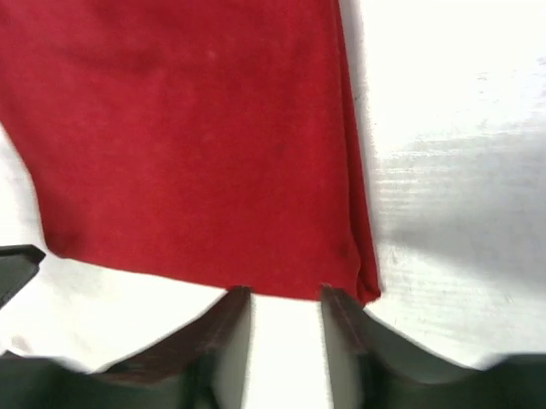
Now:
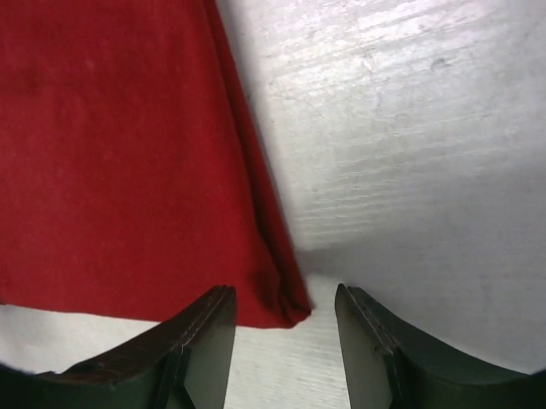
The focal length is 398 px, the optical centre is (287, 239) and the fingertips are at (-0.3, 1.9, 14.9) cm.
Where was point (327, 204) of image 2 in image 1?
[414, 202]
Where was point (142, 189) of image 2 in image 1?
[234, 169]
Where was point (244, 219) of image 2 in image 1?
[335, 208]
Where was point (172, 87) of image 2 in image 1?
[289, 86]
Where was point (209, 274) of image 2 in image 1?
[292, 254]
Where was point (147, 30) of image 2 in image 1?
[276, 32]
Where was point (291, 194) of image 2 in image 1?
[380, 189]
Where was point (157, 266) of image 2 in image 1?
[237, 240]
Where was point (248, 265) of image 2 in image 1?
[334, 250]
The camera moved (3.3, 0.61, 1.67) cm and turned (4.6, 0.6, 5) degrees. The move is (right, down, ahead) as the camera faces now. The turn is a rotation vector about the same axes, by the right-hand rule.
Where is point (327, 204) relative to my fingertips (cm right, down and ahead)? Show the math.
In image 1: (414, 202)
Lens distortion: small
Corrected for the turn = (414, 202) rotated by (-4.6, -0.6, -5) degrees = (406, 223)
Shift in x = 406 - 327 = 79 px
Pixels from centre = 406 - 287 = 119 px
Depth = (focal length · move right - pixels from centre · move ahead) / shift = (398 · 3.3 - 119 · 1.67) / 79 = (1313.4 - 198.73) / 79 = 1114.67 / 79 = 14.1 cm
Right of the camera = (x - centre x) · depth / focal length = (327 - 287) · 14.1 / 398 = 1.4 cm
Down from the camera = (y - centre y) · depth / focal length = (204 - 239) · 14.1 / 398 = -1.2 cm
Offset = (right, down, depth) - fingertips = (1.4, -1.2, 14.1) - (-0.3, 1.9, 14.9) = (1.7, -3.1, -0.8) cm
Is that point where the fingertips would close? no
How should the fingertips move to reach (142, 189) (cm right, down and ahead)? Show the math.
In image 1: (234, 169)
Lens distortion: small
Corrected for the turn = (234, 169) rotated by (-4.6, -0.6, -5) degrees = (226, 206)
Shift in x = 226 - 142 = 84 px
Pixels from centre = 226 - 287 = -61 px
Depth = (focal length · move right - pixels from centre · move ahead) / shift = (398 · 3.3 - (-61) · 1.67) / 84 = (1313.4 - (-101.87)) / 84 = 1415.27 / 84 = 16.8 cm
Right of the camera = (x - centre x) · depth / focal length = (142 - 287) · 16.8 / 398 = -6.1 cm
Down from the camera = (y - centre y) · depth / focal length = (189 - 239) · 16.8 / 398 = -2.1 cm
Offset = (right, down, depth) - fingertips = (-6.1, -2.1, 16.8) - (-0.3, 1.9, 14.9) = (-5.8, -4.0, 1.9) cm
Is that point where the fingertips would close? no
